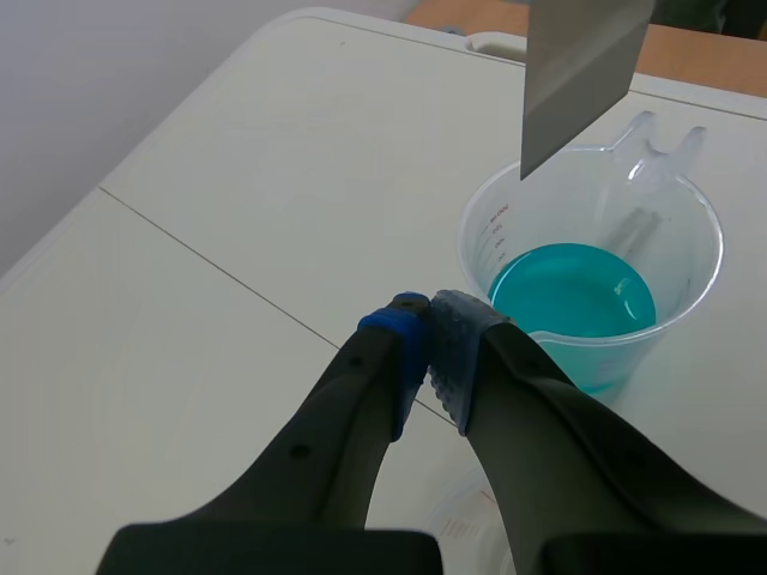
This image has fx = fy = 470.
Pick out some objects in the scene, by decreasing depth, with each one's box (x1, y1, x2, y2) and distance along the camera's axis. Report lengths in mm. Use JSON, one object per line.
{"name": "teal liquid", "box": [489, 243, 656, 338], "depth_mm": 245}
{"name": "clear plastic measuring cup", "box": [458, 111, 723, 392], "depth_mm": 226}
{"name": "clear plastic measuring cup", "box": [423, 468, 515, 575], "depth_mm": 222}

